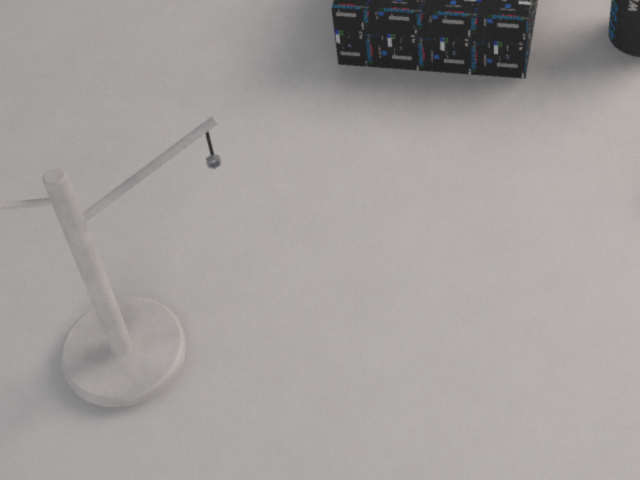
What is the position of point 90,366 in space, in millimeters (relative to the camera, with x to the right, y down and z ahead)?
(-187, 103, 1054)

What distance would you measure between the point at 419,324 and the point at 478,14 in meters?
0.304

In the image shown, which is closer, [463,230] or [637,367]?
[637,367]

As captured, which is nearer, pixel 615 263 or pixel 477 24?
pixel 615 263

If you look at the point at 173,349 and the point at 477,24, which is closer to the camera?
the point at 173,349

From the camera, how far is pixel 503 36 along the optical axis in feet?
3.896

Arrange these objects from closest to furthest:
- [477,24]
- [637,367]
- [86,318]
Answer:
[637,367]
[86,318]
[477,24]

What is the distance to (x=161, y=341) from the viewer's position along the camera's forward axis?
106.2 centimetres

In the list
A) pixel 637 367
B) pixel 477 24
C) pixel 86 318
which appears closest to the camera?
pixel 637 367

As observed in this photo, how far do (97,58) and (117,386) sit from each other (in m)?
0.403

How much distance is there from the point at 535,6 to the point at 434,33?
0.404 ft

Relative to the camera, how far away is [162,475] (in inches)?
39.41

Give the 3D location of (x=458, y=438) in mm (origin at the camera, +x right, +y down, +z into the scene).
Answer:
(106, 152, 995)

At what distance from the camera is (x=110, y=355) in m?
1.058

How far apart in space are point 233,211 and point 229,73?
6.95 inches

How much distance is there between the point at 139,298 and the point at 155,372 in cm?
7.7

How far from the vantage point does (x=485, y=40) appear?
3.924 ft

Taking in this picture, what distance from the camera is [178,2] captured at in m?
1.342

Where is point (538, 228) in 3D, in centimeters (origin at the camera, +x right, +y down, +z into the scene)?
(18.8, -1.0, 111.3)

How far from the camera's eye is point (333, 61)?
1.265 metres

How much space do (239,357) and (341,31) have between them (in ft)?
1.137

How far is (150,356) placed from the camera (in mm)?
1054

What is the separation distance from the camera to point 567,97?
1.205 metres
